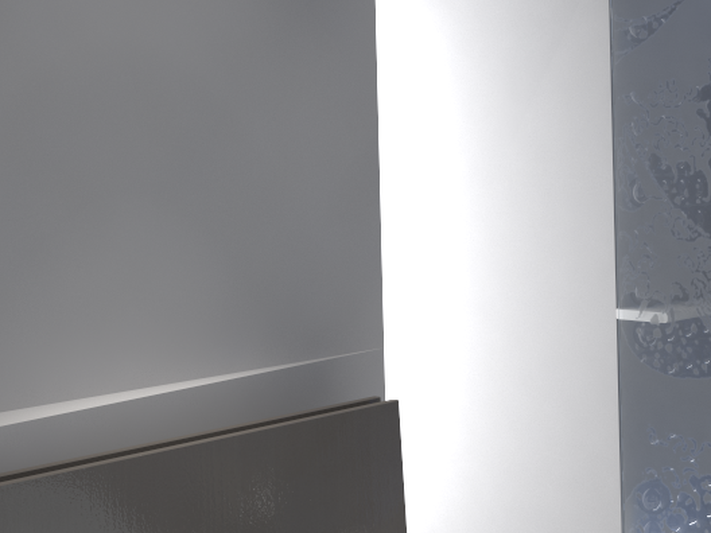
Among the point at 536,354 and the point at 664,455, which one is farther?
the point at 536,354

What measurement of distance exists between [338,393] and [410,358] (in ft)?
4.78

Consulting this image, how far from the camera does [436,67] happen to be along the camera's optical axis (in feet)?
13.3

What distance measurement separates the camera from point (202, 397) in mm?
2509

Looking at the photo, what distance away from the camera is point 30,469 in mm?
2165

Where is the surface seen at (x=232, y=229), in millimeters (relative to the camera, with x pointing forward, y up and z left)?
(2622, 82, 267)

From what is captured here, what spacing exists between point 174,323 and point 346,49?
78 cm

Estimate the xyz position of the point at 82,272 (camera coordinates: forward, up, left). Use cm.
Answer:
(239, -1, 53)

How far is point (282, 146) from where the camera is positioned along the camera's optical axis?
8.87 feet

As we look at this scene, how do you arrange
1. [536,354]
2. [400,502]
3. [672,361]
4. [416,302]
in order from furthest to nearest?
[416,302], [536,354], [672,361], [400,502]

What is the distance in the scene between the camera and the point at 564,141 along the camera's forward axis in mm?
3673

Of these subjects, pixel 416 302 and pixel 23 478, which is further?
pixel 416 302

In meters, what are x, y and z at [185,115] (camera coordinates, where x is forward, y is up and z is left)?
(2.53, 0.32, 0.36)

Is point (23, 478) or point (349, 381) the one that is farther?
point (349, 381)

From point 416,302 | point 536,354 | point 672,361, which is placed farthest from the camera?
point 416,302

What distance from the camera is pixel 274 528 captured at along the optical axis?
2442mm

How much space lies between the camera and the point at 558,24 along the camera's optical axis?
12.0 feet

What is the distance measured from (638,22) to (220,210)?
1.50 metres

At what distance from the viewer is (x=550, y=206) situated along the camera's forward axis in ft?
12.3

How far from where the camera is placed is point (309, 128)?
2753mm

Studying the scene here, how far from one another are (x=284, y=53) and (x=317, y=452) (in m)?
0.89

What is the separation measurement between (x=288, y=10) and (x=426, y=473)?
206 cm

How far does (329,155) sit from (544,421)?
4.71 ft
